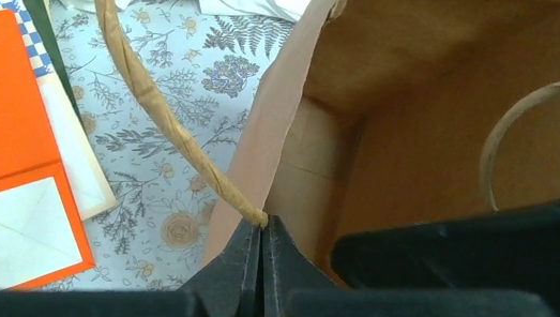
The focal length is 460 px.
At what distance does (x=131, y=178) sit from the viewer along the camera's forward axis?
1.623 feet

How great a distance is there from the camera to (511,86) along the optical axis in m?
0.264

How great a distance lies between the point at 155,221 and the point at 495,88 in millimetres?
351

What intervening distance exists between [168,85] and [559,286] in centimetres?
49.0

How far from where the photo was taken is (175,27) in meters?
0.572

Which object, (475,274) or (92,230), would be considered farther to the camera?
(92,230)

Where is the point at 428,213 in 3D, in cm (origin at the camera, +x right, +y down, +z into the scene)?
(9.7, 3.6, 30.1)

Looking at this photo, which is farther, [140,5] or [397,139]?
[140,5]

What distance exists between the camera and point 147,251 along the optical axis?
47.3 centimetres

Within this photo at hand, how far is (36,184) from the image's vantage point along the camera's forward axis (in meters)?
0.439

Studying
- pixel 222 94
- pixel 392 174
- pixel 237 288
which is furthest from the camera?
pixel 222 94

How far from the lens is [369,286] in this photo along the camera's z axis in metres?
0.155

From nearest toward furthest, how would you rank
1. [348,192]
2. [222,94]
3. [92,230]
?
[348,192]
[92,230]
[222,94]

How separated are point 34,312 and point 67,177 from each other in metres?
0.468

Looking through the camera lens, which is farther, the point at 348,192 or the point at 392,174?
the point at 348,192

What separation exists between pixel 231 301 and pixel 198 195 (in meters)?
0.438

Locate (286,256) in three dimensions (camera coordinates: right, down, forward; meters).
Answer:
(0.001, 0.022, 0.103)

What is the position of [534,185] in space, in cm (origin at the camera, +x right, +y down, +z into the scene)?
(12.4, 1.3, 22.6)

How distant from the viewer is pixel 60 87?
0.465 metres

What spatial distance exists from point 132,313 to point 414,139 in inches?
13.18

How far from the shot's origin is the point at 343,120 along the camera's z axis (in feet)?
1.499

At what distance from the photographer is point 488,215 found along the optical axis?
0.125 meters

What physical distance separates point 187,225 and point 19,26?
0.260 metres
